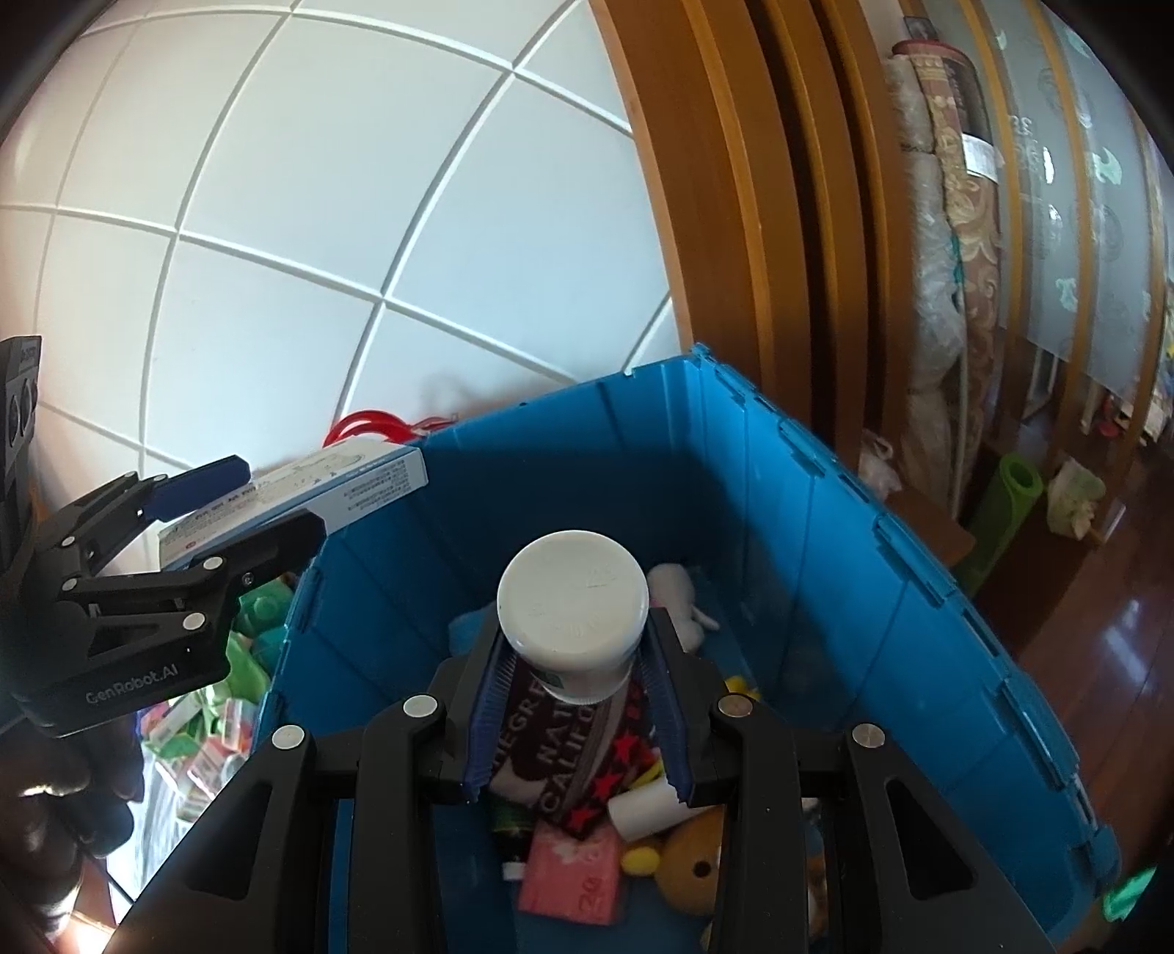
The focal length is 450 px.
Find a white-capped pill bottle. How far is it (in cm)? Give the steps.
Position in the image: (573, 610)
Edge pixels: (523, 658), (637, 562)
Size in the image = √((637 - 523)² + (658 - 562)²) = 149 px
True size ≈ 3.3 cm
Depth = focal length × true size / size in the image = 450 × 3.3 / 149 = 10.0 cm
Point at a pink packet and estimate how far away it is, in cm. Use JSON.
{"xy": [573, 874], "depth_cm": 30.1}
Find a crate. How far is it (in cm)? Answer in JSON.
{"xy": [844, 558], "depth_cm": 25.0}
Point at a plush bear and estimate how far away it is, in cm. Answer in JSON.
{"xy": [698, 859], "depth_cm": 26.2}
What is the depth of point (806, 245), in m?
0.571
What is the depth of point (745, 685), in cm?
42.3
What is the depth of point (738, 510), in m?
0.429
